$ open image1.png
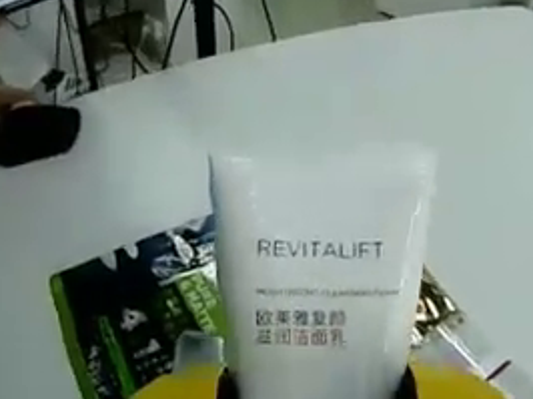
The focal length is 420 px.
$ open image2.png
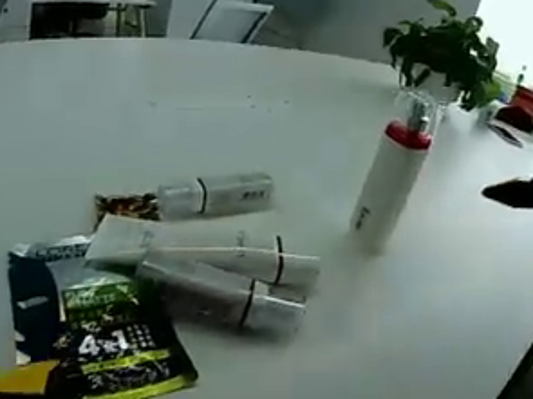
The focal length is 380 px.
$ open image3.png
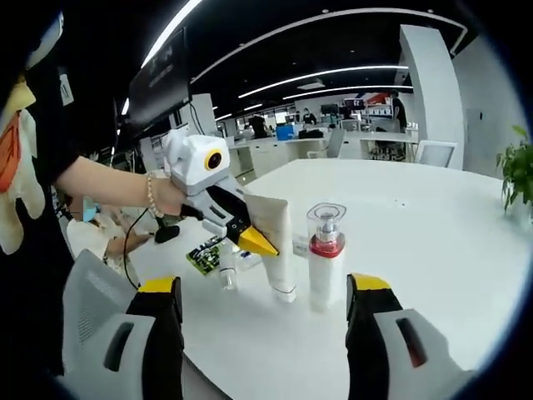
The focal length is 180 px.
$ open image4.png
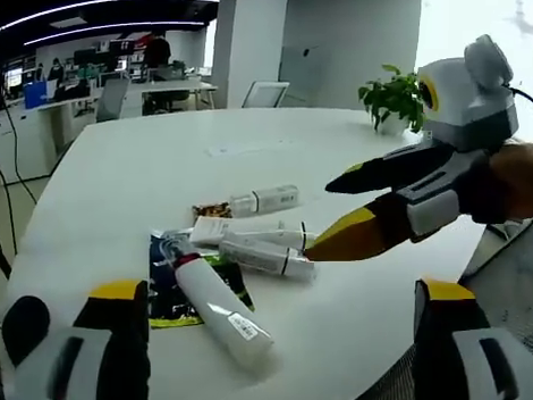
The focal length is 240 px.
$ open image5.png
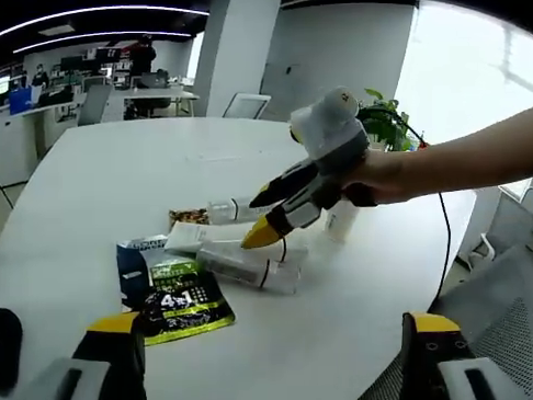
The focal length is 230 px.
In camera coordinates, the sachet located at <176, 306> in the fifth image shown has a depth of 0.214 m.
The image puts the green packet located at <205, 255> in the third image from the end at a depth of 0.411 m.
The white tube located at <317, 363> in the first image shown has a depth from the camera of 0.099 m.
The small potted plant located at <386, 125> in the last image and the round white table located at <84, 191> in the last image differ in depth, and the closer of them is the round white table.
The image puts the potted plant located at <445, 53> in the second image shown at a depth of 0.928 m.
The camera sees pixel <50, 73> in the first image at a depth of 1.523 m.
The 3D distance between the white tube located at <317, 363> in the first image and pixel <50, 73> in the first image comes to 1.774 m.
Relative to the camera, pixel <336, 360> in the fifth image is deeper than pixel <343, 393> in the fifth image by 0.037 m.
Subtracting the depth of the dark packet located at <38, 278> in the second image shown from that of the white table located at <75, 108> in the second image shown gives 0.279 m.
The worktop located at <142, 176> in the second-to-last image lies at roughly 0.484 m from the camera.
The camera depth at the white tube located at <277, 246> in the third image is 0.204 m.
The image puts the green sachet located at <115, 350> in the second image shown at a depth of 0.226 m.
